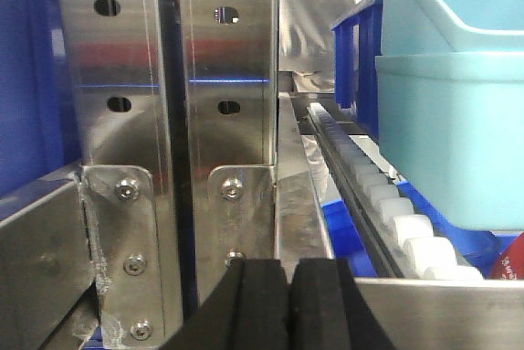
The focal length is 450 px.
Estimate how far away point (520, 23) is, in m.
0.46
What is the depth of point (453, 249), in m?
0.27
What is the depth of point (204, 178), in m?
0.27
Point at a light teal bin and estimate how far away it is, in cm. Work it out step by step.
Position in the image: (481, 128)
Endpoints: (480, 52), (480, 228)
Size in the image = 228 − 52 = 176 px
True size ≈ 10.3 cm
Distance = focal length × true size ÷ size in the image = 450 × 10.3 ÷ 176 = 26.3 cm
